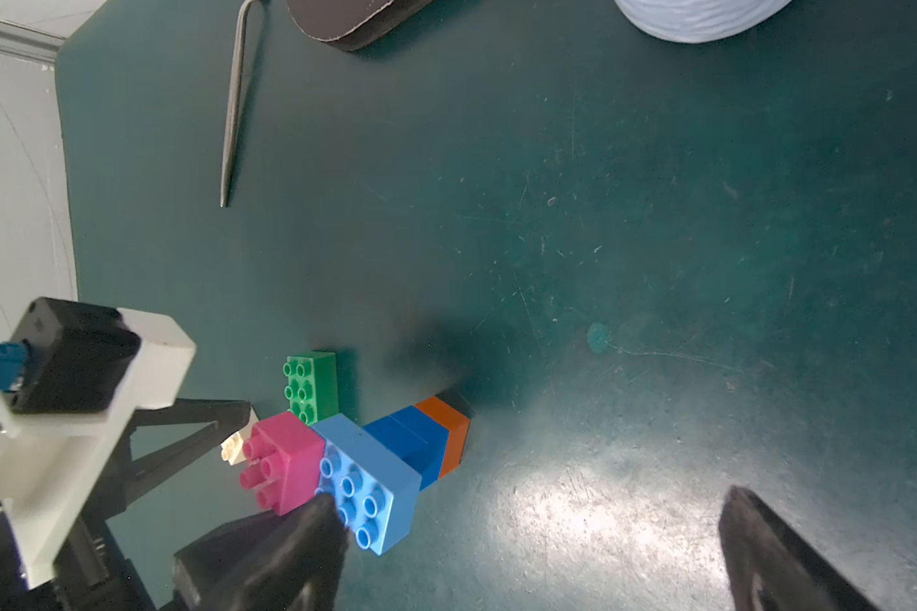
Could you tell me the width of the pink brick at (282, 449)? 3.5 centimetres
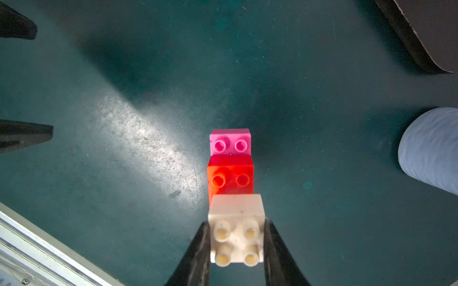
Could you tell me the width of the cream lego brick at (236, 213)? 2.9 centimetres
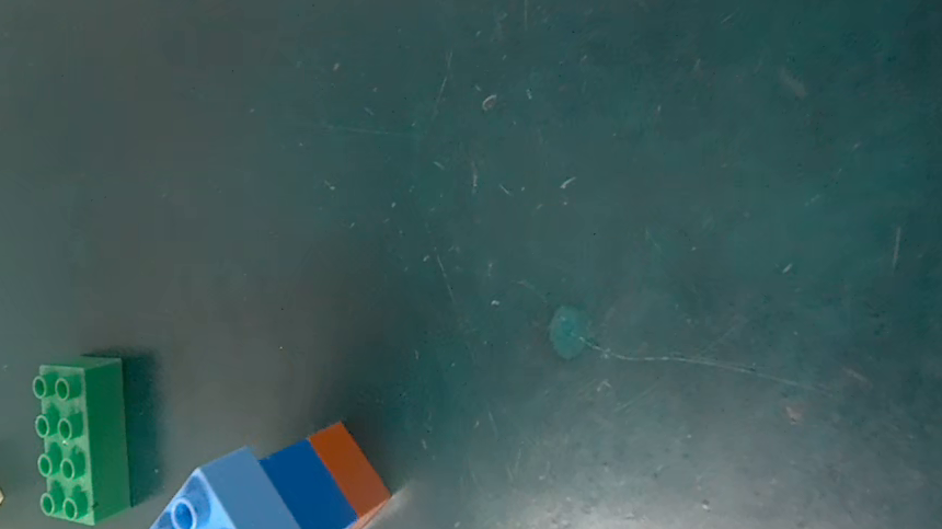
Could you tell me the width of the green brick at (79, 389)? 3.9 centimetres
